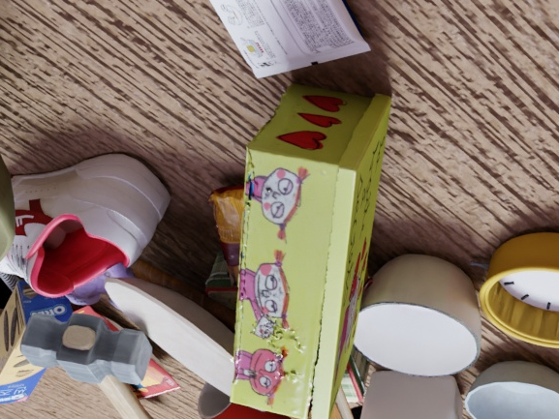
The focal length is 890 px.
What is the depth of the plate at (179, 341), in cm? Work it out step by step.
Opposite edges: (106, 280), (234, 378)
Actual size ≈ 14.4 cm
Apparent size = √((234 − 106)² + (378 − 280)²) = 161 px
Distance from the camera = focal length × actual size / apparent size = 890 × 14.4 / 161 = 79.6 cm
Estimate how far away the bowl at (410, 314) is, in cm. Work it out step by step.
Opposite edges: (356, 326), (482, 326)
Actual size ≈ 10.9 cm
Apparent size = 482 − 356 = 126 px
Distance from the camera = focal length × actual size / apparent size = 890 × 10.9 / 126 = 77.0 cm
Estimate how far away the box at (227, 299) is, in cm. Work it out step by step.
Opposite edges: (210, 273), (363, 397)
Actual size ≈ 19.3 cm
Apparent size = √((363 − 210)² + (397 − 273)²) = 197 px
Distance from the camera = focal length × actual size / apparent size = 890 × 19.3 / 197 = 87.2 cm
